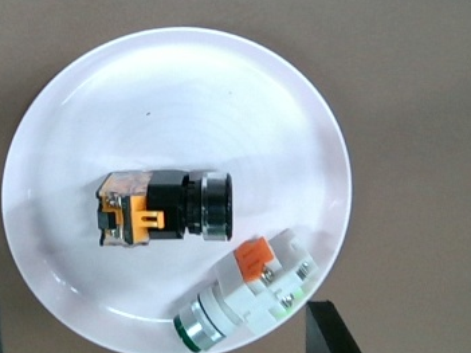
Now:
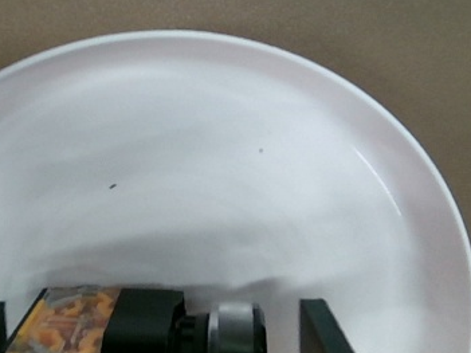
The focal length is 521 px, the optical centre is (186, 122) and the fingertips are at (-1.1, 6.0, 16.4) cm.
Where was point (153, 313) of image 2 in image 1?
[173, 176]
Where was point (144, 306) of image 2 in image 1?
[168, 174]
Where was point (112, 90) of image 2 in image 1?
[145, 61]
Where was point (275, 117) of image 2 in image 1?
[239, 75]
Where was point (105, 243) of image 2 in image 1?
[144, 146]
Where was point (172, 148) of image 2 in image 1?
[180, 92]
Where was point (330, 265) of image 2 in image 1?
[272, 158]
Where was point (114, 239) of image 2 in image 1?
[149, 144]
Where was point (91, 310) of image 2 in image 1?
[138, 179]
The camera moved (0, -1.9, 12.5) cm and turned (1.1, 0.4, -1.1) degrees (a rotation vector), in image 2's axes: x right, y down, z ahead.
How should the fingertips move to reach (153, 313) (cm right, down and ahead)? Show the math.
Same point in image 1: (173, 176)
Lens distortion: small
Without the rotation = (173, 176) rotated by (-1.1, -0.4, 1.1) degrees = (168, 186)
Disparity in y = 186 - 313 = -127 px
Pixels from centre = 186 - 122 = 64 px
Depth = (focal length · move down - pixels from centre · move ahead) / disparity = (521 · (-1.9) - 64 · 12.5) / (-127) = (-989.9 - 800) / (-127) = -1789.9 / (-127) = 14.1 cm
Right of the camera = (x - centre x) · depth / focal length = (153 - 186) · 14.1 / 521 = -0.9 cm
Down from the camera = (y - centre y) · depth / focal length = (313 - 122) · 14.1 / 521 = 5.2 cm
From the fingertips = (right, down, depth) - fingertips = (-0.9, 5.2, 14.1) - (-1.1, 6.0, 16.4) = (0.2, -0.8, -2.3) cm
If I closed now, would that point be between the fingertips? maybe
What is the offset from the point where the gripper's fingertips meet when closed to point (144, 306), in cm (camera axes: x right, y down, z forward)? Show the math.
Same point in image 1: (168, 174)
Lens distortion: small
Without the rotation = (168, 174) rotated by (-1.1, -0.4, 1.1) degrees = (163, 184)
Disparity in y = 184 - 306 = -122 px
Pixels from centre = 184 - 122 = 62 px
Depth = (focal length · move down - pixels from centre · move ahead) / disparity = (521 · (-1.9) - 62 · 12.5) / (-122) = (-989.9 - 775) / (-122) = -1764.9 / (-122) = 14.5 cm
Right of the camera = (x - centre x) · depth / focal length = (144 - 186) · 14.5 / 521 = -1.2 cm
Down from the camera = (y - centre y) · depth / focal length = (306 - 122) · 14.5 / 521 = 5.1 cm
From the fingertips = (right, down, depth) - fingertips = (-1.2, 5.1, 14.5) - (-1.1, 6.0, 16.4) = (-0.1, -0.9, -1.9) cm
If I closed now, would that point be between the fingertips? maybe
